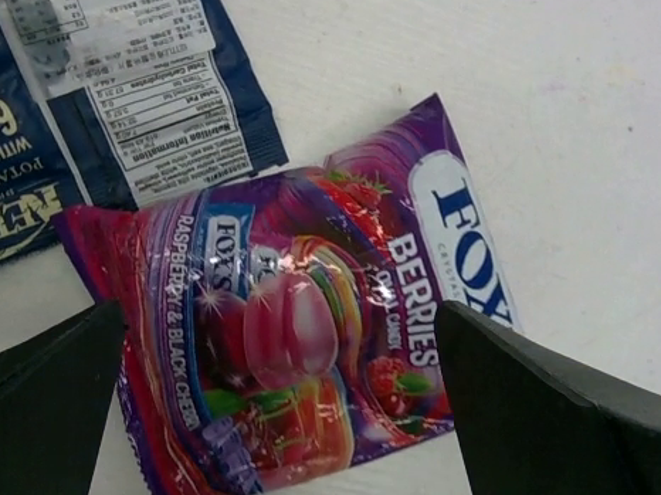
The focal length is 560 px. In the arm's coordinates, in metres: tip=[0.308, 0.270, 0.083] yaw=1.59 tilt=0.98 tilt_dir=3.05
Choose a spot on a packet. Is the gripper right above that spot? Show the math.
Packet: pixel (280, 297)
Where the gripper would land: (263, 313)
Error right in the picture ≈ 0.006 m
Error up in the picture ≈ 0.005 m
Picture right, in the arm's axes = (cos(yaw), sin(yaw)) = (cos(1.59), sin(1.59)) = (-0.019, 1.000)
Picture up, in the arm's axes = (-sin(yaw), cos(yaw)) = (-1.000, -0.019)
Move = error right × picture right + error up × picture up = 0.006 × (-0.019, 1.000) + 0.005 × (-1.000, -0.019) = (-0.005, 0.006) m
Goal = tip + move = (0.308, 0.270) + (-0.005, 0.006) = (0.303, 0.276) m
Length of the move = √((-0.005)² + 0.006²) = 0.008 m
Lined up (within 0.02 m)? 0.008 < 0.02, so yes
